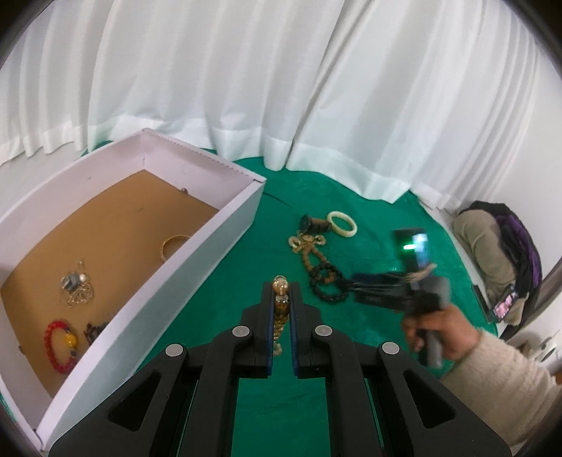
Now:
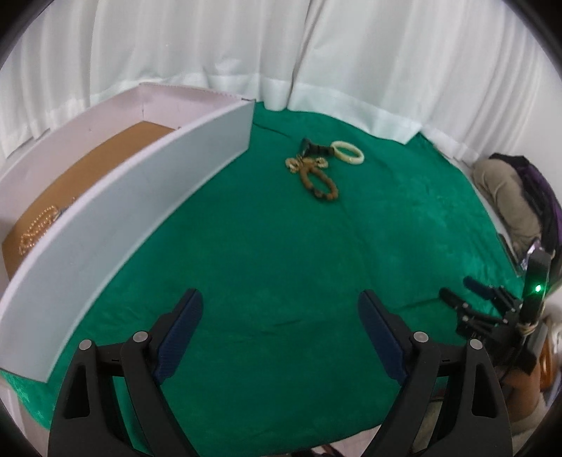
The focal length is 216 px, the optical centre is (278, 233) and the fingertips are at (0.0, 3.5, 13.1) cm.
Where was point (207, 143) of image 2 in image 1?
[223, 235]
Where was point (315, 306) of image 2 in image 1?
[318, 381]
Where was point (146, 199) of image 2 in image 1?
[171, 298]
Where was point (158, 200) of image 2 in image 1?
[180, 294]
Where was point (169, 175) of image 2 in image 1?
[190, 273]
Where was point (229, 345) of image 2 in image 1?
[255, 416]
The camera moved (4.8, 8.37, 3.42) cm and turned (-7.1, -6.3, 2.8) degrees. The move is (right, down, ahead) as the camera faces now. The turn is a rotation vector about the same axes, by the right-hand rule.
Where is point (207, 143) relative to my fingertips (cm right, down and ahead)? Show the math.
In image 1: (223, 235)
Lens distortion: too large to triangulate
Depth ≈ 24.7 cm
Right of the camera ≈ -9.1 cm
Down from the camera ≈ -11.4 cm
Offset = (right, down, depth) − fingertips = (-9.1, -11.4, 24.7) − (0.0, 3.5, 13.1) = (-9.1, -14.9, 11.6) cm
Between the fingers? no
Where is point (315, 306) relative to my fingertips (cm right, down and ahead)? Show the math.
In image 1: (318, 381)
Lens distortion: too large to triangulate
Depth ≈ 20.7 cm
Right of the camera ≈ 3.7 cm
Down from the camera ≈ 7.3 cm
Offset = (right, down, depth) − fingertips = (3.7, 7.3, 20.7) − (0.0, 3.5, 13.1) = (3.7, 3.8, 7.6) cm
Between the fingers? no
